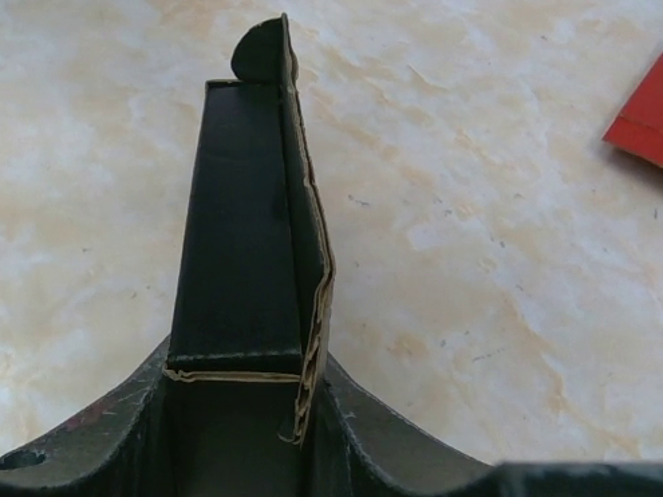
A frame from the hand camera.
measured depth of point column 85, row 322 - 21.6 centimetres
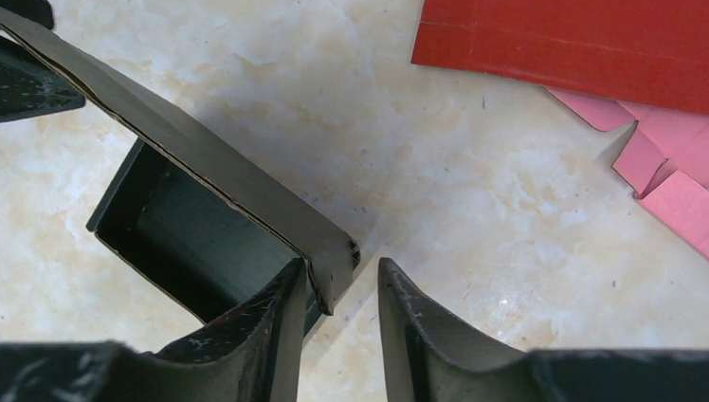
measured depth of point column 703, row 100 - 18.8 centimetres
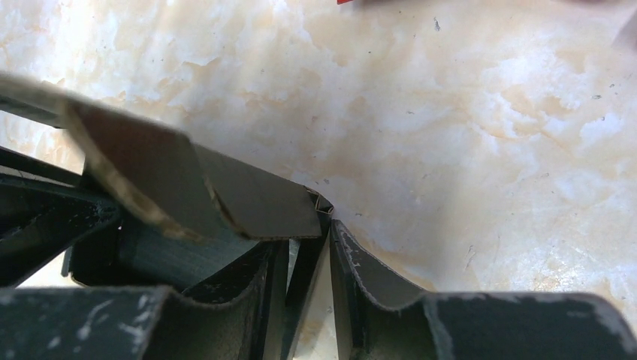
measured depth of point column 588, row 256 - 11.6 centimetres
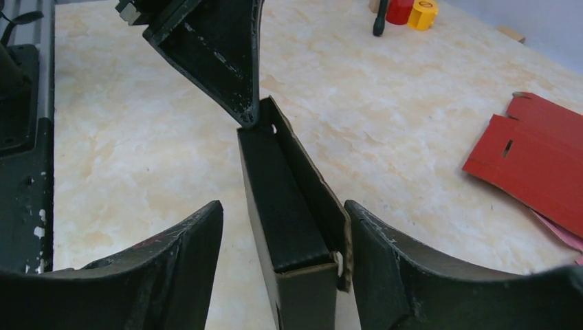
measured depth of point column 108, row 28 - 44.5 centimetres
